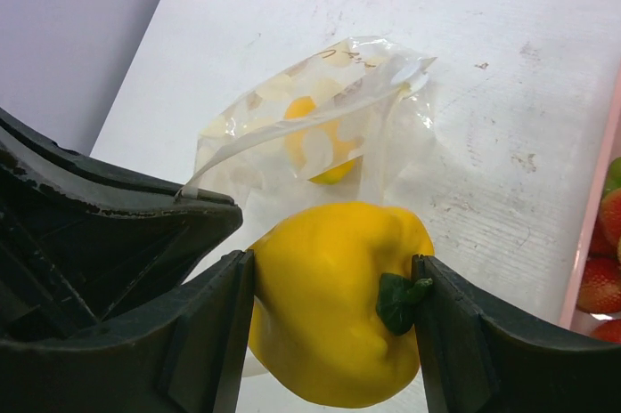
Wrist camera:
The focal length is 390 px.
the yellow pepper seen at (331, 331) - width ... 5.4 centimeters.
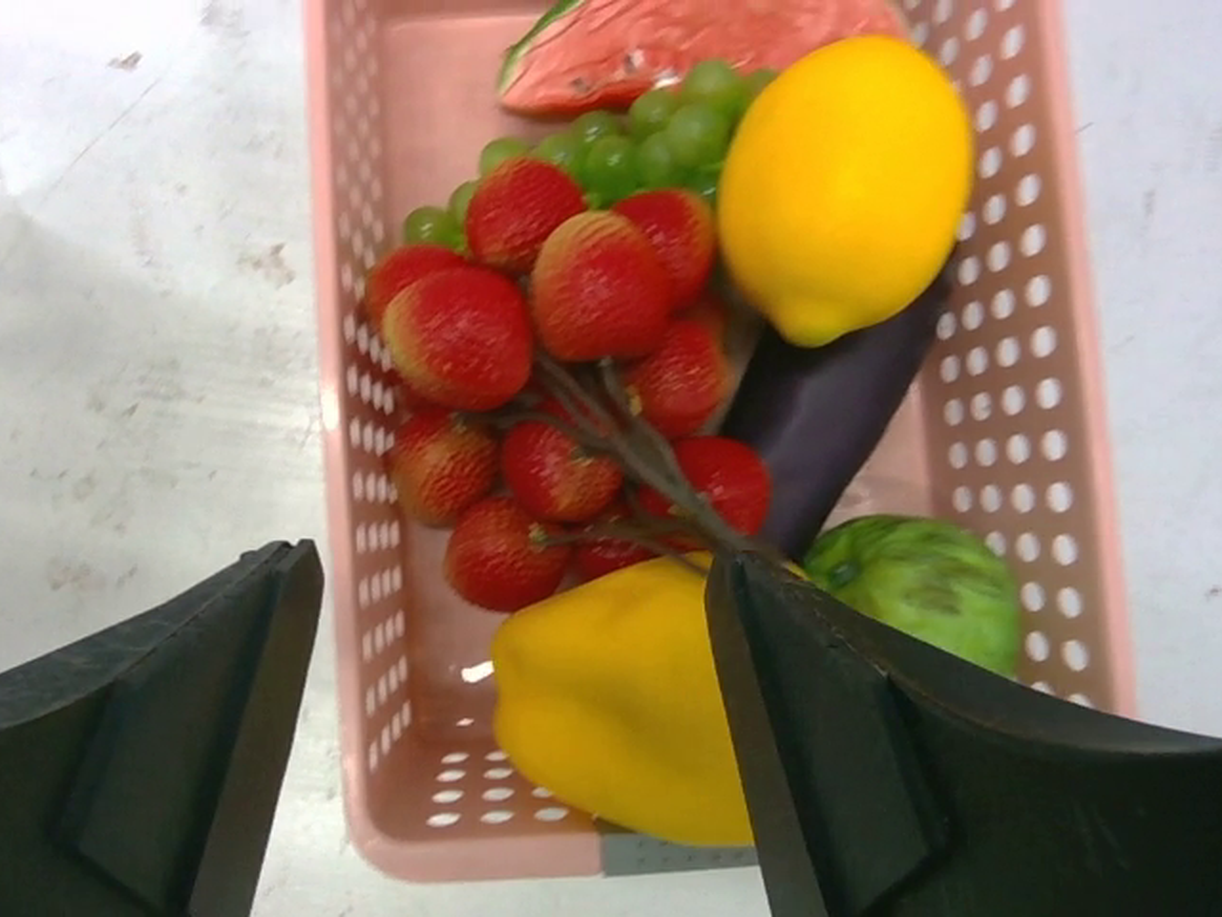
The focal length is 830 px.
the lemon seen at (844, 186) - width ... 7.6 centimeters.
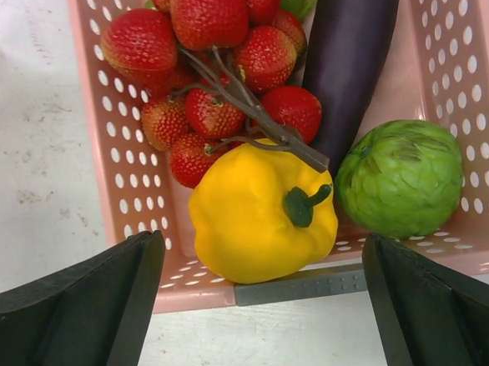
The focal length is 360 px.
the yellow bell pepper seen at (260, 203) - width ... 7.7 centimeters.
